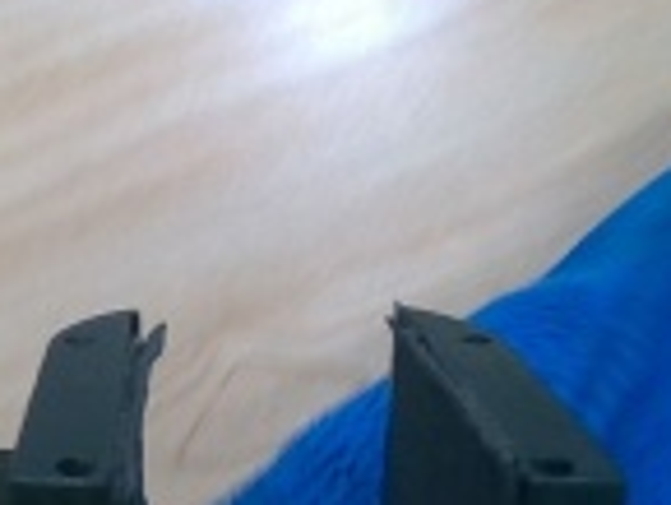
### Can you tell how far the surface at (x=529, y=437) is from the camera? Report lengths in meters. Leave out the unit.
0.082

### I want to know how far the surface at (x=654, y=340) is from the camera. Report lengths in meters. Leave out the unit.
0.154

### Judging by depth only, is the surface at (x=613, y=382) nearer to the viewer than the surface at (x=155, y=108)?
yes

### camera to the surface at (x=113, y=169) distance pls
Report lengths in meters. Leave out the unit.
0.179

